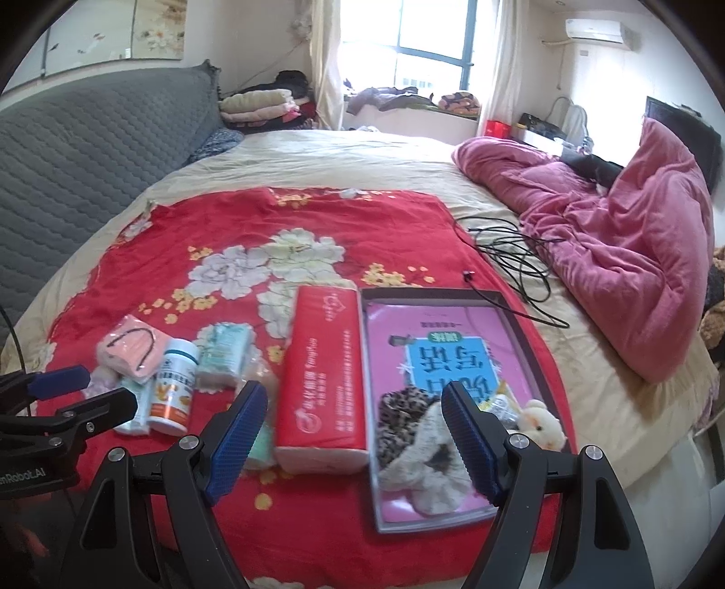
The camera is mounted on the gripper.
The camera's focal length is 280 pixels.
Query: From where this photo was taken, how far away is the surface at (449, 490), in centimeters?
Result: ~20.2 cm.
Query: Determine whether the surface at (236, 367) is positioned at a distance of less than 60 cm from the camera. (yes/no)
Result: Yes.
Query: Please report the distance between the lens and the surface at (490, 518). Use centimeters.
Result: ~19.5 cm.
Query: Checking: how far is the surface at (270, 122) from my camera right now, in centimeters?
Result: ~150.4 cm.
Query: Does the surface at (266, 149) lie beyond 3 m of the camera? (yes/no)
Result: No.
